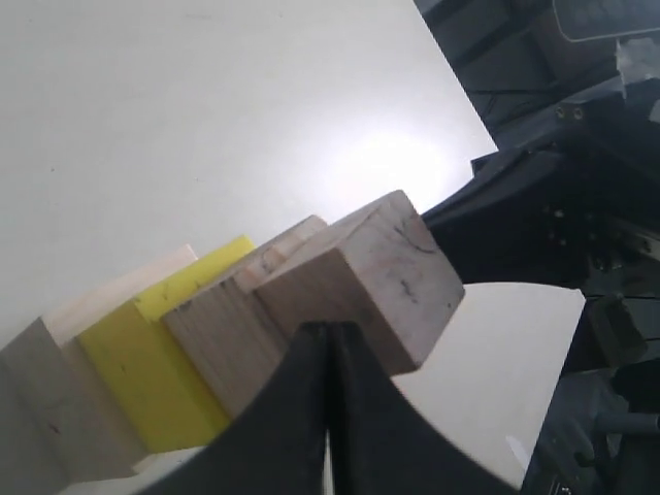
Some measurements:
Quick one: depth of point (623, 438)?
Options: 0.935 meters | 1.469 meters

1.469 meters

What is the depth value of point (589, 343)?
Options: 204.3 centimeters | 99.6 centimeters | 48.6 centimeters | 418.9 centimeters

204.3 centimeters

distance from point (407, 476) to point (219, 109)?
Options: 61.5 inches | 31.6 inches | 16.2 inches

16.2 inches

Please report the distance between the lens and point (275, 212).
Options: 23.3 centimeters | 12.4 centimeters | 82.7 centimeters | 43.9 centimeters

43.9 centimeters

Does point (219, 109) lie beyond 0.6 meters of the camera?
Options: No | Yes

No

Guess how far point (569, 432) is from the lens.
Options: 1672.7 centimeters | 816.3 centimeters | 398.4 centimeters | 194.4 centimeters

194.4 centimeters

